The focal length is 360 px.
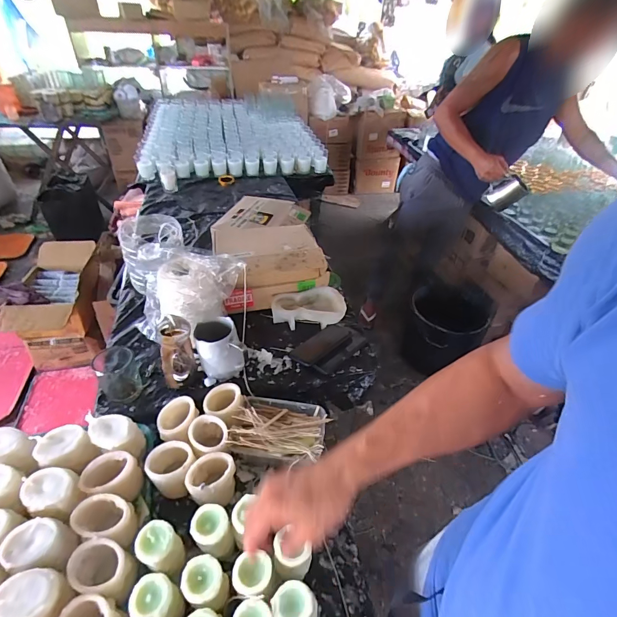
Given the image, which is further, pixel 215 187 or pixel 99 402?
pixel 215 187

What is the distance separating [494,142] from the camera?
1424 mm

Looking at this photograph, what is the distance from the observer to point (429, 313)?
159.9 cm

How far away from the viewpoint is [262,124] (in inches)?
75.36

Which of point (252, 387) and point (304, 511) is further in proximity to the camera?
point (252, 387)

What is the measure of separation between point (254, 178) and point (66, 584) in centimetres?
142.6

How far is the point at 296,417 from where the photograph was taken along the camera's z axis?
69.2cm

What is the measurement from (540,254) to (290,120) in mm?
1428

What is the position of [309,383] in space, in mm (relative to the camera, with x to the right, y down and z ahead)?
(2, 159, 770)

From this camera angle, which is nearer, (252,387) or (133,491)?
(133,491)

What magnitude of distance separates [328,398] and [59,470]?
0.513 m

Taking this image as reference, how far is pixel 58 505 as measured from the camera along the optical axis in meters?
0.532

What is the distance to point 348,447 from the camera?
41.4 centimetres

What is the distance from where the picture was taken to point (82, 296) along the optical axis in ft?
4.630

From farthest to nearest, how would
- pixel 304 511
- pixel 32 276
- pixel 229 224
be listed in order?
pixel 32 276 > pixel 229 224 > pixel 304 511

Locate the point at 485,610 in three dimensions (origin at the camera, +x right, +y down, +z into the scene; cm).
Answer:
(12.4, 21.2, 25.4)

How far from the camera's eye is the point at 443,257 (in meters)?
1.875

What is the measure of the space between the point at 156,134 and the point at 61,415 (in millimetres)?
1255

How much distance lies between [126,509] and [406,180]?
1.581 meters

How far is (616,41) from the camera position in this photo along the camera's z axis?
1471 millimetres

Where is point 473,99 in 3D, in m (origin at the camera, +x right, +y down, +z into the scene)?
(0.609, -0.769, 1.334)

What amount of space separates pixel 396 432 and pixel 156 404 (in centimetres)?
49.5

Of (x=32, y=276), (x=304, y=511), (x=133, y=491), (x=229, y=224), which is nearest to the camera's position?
(x=304, y=511)
